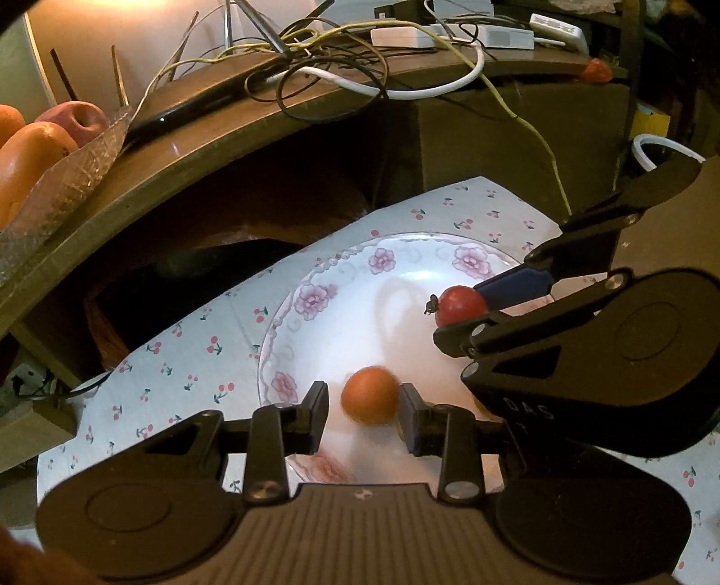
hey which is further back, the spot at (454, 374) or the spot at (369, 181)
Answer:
the spot at (369, 181)
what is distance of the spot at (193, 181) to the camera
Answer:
roughly 19.1 centimetres
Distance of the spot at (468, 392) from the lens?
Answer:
roughly 18.6 centimetres
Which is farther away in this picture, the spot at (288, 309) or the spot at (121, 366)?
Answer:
the spot at (121, 366)
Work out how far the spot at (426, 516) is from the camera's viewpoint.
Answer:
roughly 5.2 centimetres
